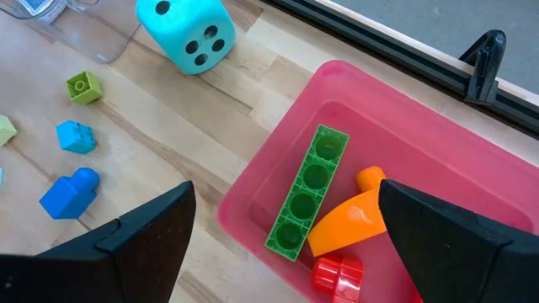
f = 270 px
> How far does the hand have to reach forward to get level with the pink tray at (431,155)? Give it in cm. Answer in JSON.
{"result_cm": 16.7}
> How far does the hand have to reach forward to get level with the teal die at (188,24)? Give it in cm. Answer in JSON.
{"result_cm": 20.4}
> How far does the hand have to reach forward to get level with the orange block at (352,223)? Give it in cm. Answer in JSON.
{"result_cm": 11.1}
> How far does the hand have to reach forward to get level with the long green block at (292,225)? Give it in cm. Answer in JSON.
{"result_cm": 11.6}
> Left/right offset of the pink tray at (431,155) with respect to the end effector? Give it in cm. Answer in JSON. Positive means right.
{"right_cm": 15.9}
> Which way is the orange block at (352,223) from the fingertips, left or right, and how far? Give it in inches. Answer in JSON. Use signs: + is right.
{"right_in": 2.6}
